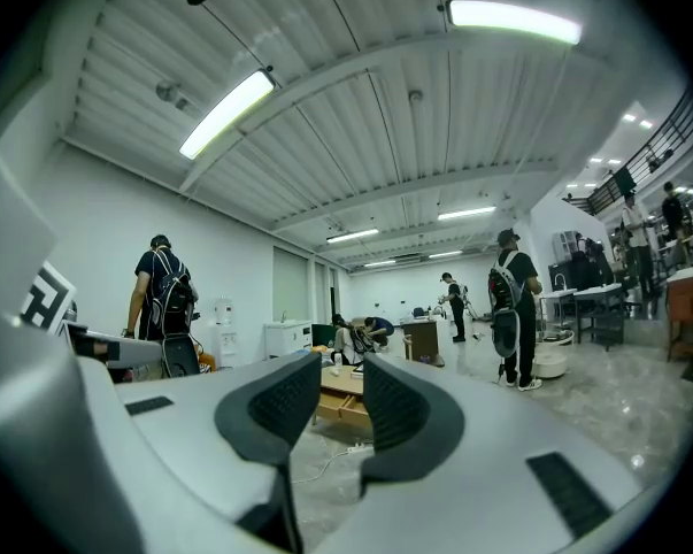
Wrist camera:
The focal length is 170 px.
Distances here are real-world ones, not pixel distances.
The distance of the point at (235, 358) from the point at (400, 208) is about 3.94 m.
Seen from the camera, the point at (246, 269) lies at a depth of 3.02 m.
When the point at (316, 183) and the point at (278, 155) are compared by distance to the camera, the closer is the point at (278, 155).
